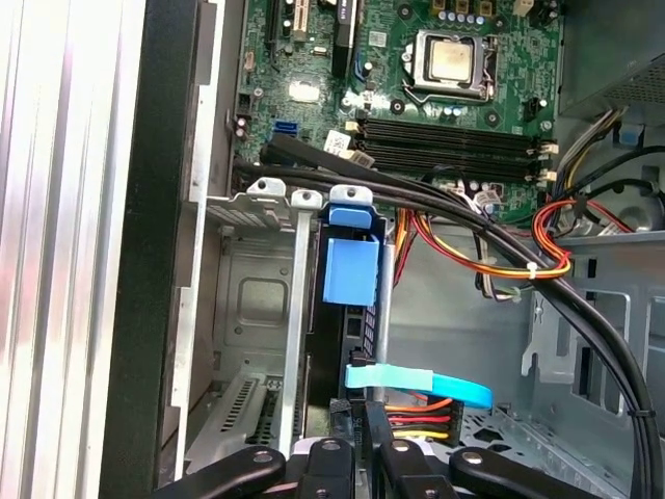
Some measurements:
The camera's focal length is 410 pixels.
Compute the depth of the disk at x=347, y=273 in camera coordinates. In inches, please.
6.5 inches
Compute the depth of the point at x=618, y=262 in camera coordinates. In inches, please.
9.6 inches
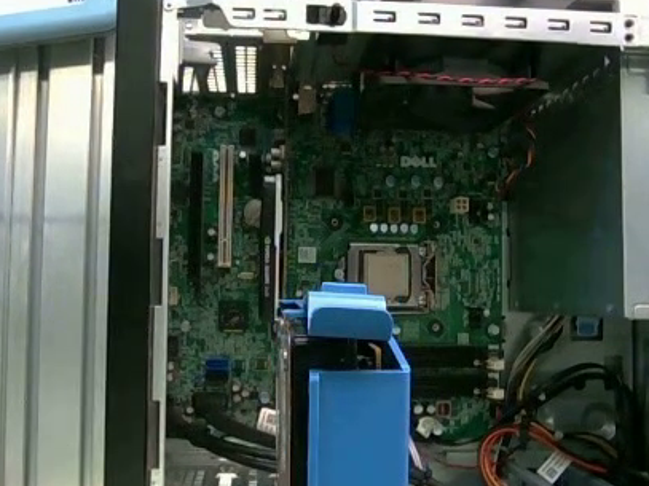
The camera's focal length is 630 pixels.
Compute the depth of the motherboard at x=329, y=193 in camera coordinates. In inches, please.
18.0 inches
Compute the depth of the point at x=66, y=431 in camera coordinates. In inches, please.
17.2 inches
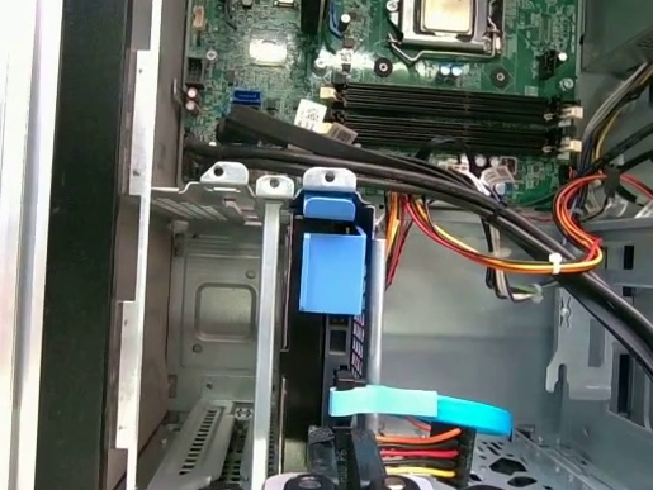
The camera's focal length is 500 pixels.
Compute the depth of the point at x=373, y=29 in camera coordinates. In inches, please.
12.3 inches
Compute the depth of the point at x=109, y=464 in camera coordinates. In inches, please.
5.7 inches
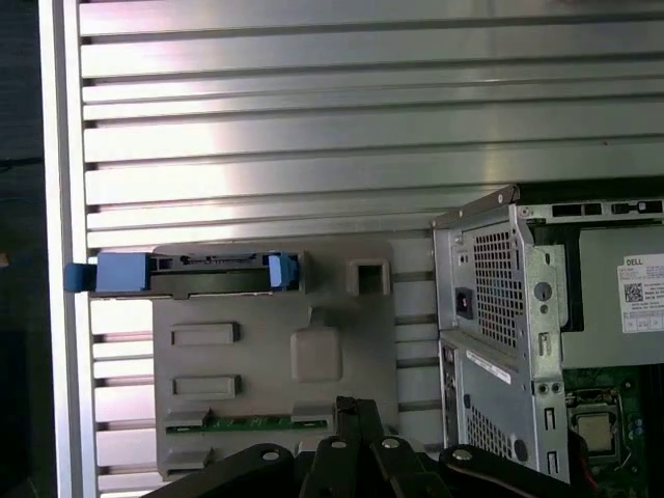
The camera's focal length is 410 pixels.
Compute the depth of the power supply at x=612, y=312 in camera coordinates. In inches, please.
8.8 inches
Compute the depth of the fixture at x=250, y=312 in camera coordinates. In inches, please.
14.5 inches
